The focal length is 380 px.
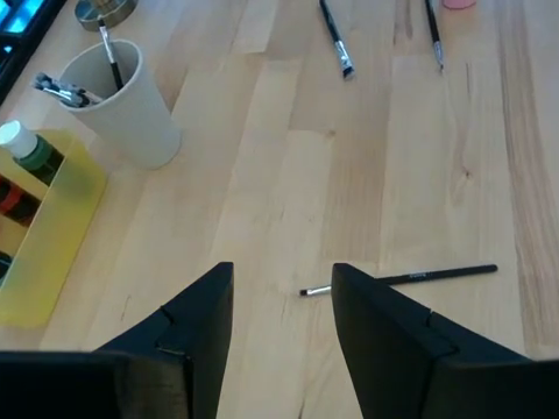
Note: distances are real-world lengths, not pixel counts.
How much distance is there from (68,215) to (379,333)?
341 millimetres

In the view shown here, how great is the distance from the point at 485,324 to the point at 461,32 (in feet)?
0.955

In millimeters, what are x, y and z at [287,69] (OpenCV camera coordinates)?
(7, -155, 420)

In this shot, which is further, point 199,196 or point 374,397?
point 199,196

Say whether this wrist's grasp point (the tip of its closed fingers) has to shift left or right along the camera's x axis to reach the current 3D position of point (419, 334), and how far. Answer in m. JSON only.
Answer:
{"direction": "right", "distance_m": 0.024}

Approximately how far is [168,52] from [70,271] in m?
0.300

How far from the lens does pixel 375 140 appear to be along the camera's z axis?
0.354 metres

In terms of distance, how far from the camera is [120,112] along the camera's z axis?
305 mm

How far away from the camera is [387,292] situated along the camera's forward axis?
0.286 ft

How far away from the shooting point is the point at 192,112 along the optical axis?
419 mm

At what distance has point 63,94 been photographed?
0.295 metres

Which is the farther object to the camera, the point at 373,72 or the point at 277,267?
the point at 373,72

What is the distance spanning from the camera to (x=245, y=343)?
11.35 inches

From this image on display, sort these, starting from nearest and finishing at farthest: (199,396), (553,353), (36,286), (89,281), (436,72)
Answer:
(199,396), (553,353), (36,286), (89,281), (436,72)

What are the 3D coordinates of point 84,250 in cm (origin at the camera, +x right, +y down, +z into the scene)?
(-19.4, 4.1, 35.8)

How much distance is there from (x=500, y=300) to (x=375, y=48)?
0.904ft

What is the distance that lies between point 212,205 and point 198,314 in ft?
0.948

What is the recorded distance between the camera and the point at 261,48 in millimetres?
446

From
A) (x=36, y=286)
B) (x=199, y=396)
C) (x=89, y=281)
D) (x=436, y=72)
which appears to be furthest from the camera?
(x=436, y=72)

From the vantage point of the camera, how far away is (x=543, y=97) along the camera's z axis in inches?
13.47

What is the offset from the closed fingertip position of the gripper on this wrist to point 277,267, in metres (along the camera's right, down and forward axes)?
(-0.003, 0.028, 0.203)

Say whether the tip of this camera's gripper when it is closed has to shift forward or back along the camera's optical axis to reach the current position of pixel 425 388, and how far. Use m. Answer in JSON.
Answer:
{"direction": "back", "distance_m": 0.048}

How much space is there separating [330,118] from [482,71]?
14.5 cm

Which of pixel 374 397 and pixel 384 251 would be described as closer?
pixel 374 397

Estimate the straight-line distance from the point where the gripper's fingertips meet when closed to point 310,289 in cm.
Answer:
19.4

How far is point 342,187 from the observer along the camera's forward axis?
337 millimetres

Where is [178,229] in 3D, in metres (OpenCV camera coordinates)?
(-0.095, 0.019, 0.348)
